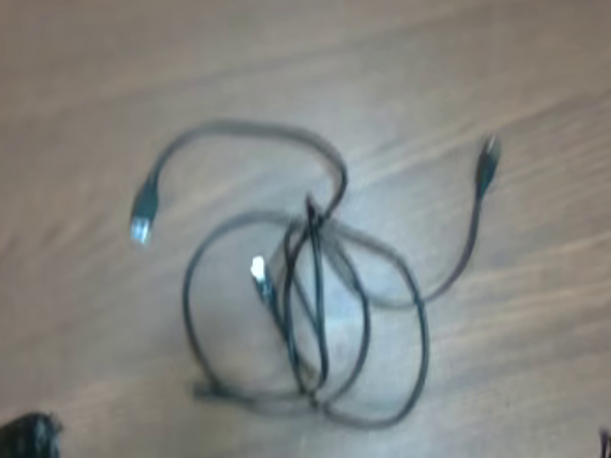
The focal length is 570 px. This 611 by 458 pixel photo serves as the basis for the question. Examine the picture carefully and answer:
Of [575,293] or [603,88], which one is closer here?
[575,293]

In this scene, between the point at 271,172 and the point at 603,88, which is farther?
the point at 603,88

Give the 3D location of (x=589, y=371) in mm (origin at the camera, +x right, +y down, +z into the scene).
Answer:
(225, 113, 435)

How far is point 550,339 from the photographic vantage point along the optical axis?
438 mm

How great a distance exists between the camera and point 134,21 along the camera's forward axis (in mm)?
468

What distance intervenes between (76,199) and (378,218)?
229mm

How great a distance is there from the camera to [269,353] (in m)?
0.425

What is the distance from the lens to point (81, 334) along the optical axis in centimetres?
42.1

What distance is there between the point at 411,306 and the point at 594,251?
0.161 meters

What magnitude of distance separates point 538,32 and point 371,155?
18.8cm

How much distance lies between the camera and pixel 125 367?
0.419 metres

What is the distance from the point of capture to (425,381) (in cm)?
42.7

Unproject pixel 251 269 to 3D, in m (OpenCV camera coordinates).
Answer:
(-0.040, 0.031, 0.436)

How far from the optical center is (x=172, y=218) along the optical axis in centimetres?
44.0

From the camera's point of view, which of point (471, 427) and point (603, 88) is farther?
point (603, 88)

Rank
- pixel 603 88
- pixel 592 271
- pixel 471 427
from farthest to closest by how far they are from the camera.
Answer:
pixel 603 88, pixel 592 271, pixel 471 427

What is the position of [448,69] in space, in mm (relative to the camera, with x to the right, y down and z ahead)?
(120, -134, 475)

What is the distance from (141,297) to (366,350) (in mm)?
172

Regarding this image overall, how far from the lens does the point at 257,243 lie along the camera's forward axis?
1.443ft

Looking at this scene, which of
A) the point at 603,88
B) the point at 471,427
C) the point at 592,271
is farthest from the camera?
the point at 603,88

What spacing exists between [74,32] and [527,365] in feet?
1.451

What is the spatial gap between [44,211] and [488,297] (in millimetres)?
345

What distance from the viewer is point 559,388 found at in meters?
0.431
